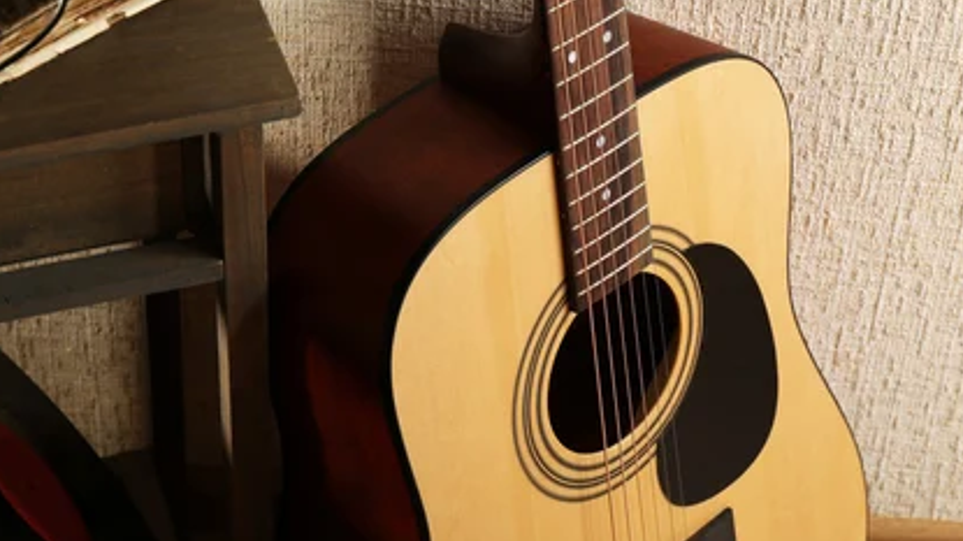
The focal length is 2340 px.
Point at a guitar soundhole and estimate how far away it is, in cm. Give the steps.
Position in the image: (613, 365)
Opposite edges: (569, 449), (660, 279)
Size in pixels = sqrt((660 - 569)**2 + (449 - 279)**2) = 193 px
Physical size ~ 9.9 cm
Depth = focal length * physical size / size in pixels = 2340 * 9.9 / 193 = 120.0 cm
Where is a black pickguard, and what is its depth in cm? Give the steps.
Position in the image: (722, 384)
Opposite edges: (704, 500), (741, 261)
Size in pixels = sqrt((741 - 704)**2 + (500 - 261)**2) = 242 px
Physical size ~ 12.7 cm
Depth = focal length * physical size / size in pixels = 2340 * 12.7 / 242 = 122.8 cm
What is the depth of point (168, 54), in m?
1.039
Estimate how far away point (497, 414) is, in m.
1.125
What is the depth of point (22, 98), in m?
1.011
